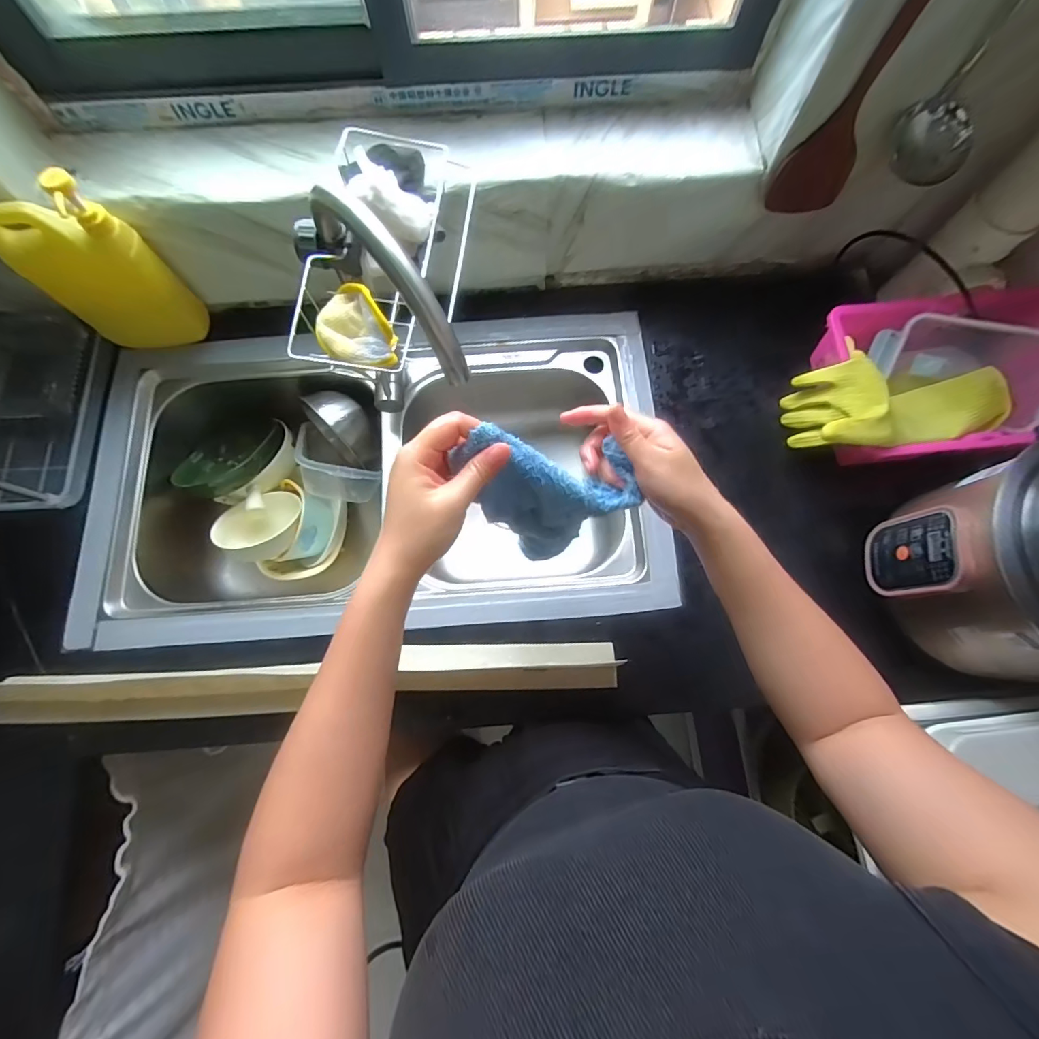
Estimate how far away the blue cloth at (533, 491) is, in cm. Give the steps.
Edge pixels: (480, 423), (570, 544)
Real size ≈ 13.1 cm
Apparent size = sqrt((570 - 480)^2 + (544 - 423)^2) = 151 px
Focal length ≈ 470 px
Depth = focal length * real size / apparent size = 470 * 13.1 / 151 = 40.8 cm
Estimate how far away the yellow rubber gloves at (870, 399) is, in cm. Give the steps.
Edge pixels: (780, 399), (1012, 399)
Real size ≈ 29.7 cm
Apparent size = 1012 - 780 = 232 px
Depth = focal length * real size / apparent size = 470 * 29.7 / 232 = 60.2 cm
